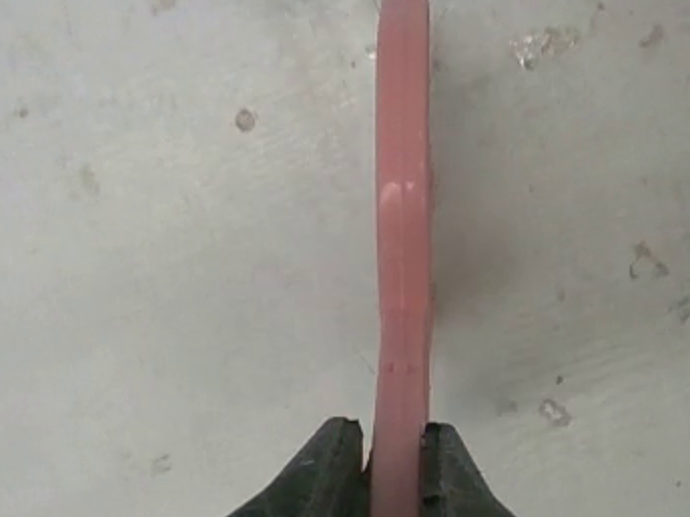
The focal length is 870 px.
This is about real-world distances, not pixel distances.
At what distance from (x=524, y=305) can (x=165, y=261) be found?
0.12 m

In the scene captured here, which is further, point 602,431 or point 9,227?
point 9,227

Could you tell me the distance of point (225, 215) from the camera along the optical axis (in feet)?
1.00

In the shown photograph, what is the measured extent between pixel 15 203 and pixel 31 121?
2.9 cm

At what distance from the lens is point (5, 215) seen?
31.7 centimetres

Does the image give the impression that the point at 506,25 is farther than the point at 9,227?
No

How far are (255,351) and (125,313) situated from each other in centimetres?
4.8

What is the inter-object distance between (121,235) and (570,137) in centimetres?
15.7

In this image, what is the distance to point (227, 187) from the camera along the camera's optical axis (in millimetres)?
304

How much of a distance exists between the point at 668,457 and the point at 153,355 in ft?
0.61

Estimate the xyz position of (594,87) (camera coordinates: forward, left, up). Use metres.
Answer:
(0.282, -0.082, 0.056)

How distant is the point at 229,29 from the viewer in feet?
0.98

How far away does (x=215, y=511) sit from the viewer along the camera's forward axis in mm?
319

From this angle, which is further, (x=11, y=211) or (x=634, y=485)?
(x=11, y=211)

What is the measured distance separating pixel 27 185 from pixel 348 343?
124 millimetres

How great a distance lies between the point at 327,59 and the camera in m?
0.29

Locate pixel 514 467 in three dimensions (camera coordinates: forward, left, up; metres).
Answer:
(0.301, -0.061, -0.075)

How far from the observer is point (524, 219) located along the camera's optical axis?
29.1cm

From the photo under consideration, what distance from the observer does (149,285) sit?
0.31 metres

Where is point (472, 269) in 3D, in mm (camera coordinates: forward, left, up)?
(295, -44, -4)

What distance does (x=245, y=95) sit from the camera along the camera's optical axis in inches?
11.80
